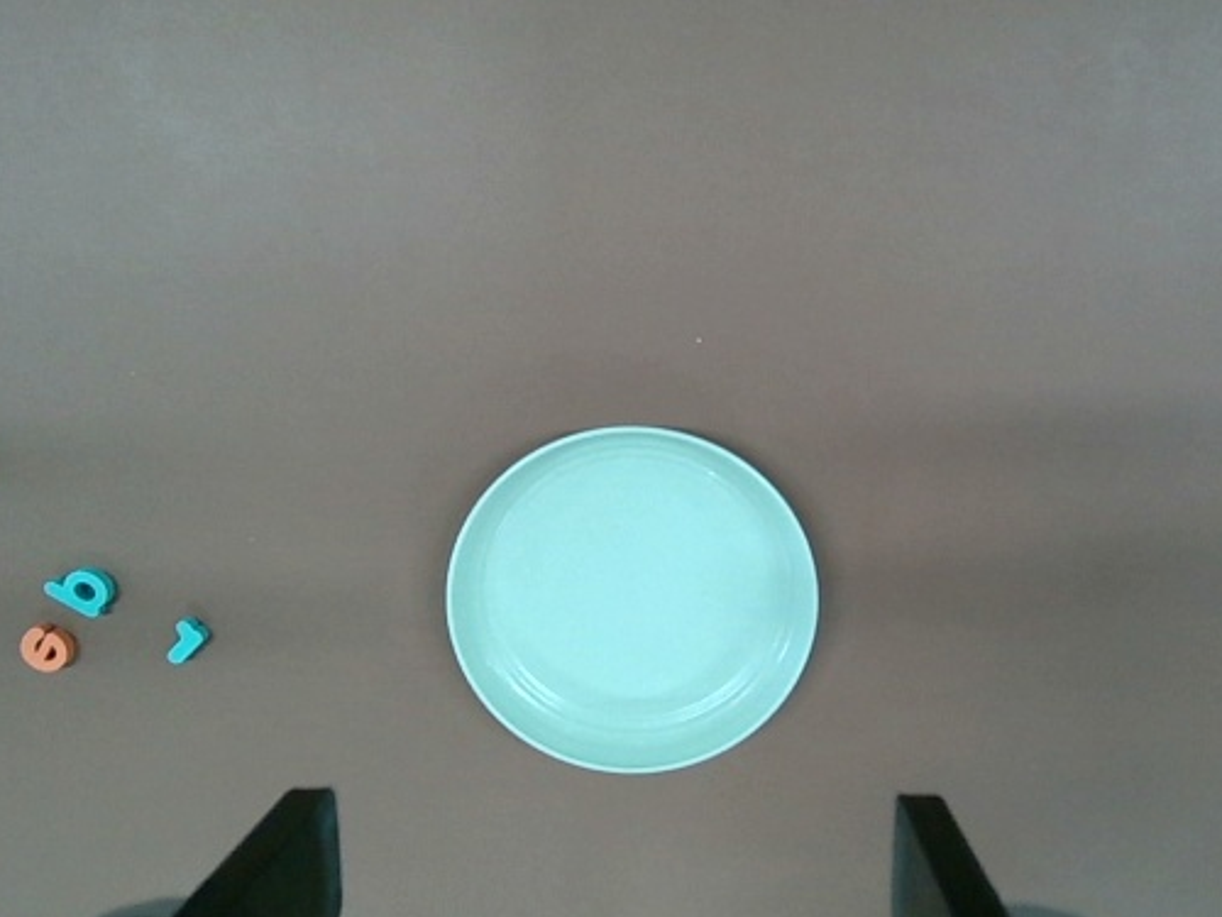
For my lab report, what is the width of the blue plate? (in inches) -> 8 inches.
